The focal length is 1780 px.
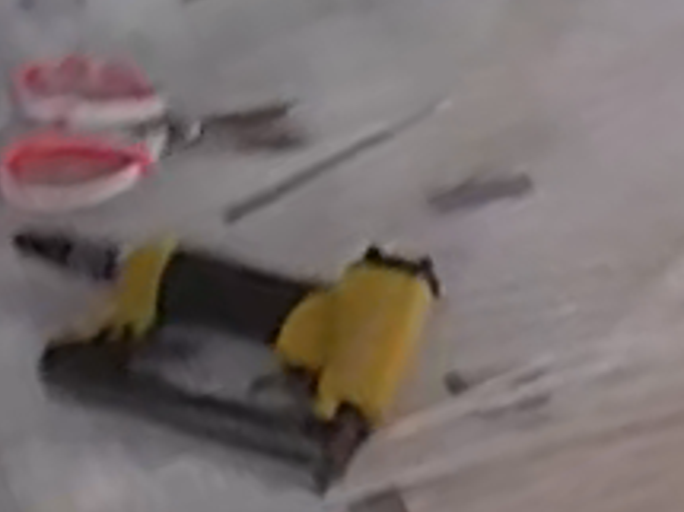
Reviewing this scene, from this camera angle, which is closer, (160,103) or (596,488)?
(596,488)

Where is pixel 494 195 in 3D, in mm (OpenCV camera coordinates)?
(90, -36, 1054)

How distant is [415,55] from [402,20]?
35 millimetres

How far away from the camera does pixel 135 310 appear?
1.007m

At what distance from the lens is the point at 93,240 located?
103.2 centimetres

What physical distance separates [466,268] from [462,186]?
6.1cm

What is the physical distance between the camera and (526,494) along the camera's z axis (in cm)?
94.0

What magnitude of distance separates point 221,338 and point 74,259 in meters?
0.103

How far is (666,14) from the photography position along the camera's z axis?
111.1cm

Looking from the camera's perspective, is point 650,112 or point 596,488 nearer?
point 596,488

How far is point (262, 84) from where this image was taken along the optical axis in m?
1.114

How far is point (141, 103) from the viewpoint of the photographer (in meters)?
1.092

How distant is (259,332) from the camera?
3.253 feet

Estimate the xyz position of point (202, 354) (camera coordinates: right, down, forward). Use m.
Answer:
(-0.078, 0.055, 0.990)

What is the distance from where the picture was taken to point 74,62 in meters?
1.122

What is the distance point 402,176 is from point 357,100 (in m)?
0.061

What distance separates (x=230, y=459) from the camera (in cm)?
96.5

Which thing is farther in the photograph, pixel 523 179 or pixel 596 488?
pixel 523 179

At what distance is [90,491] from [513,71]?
365 mm

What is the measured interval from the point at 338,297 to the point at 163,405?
11.3 cm

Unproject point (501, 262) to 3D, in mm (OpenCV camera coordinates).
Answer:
(92, 4, 1025)
